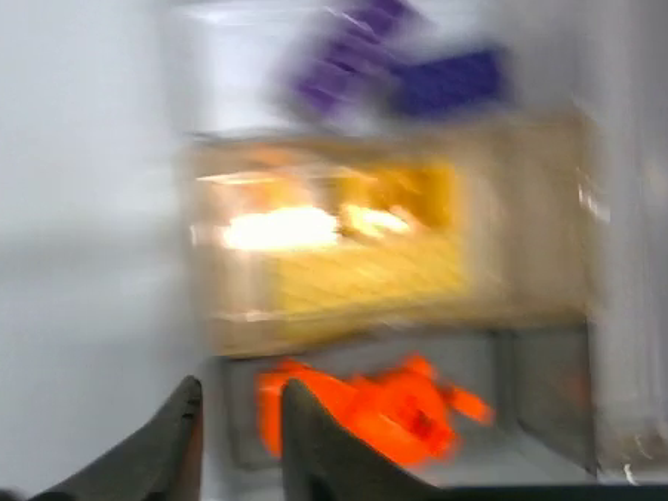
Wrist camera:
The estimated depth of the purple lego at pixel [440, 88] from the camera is 0.257 m.
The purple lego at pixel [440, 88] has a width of 0.025 m.
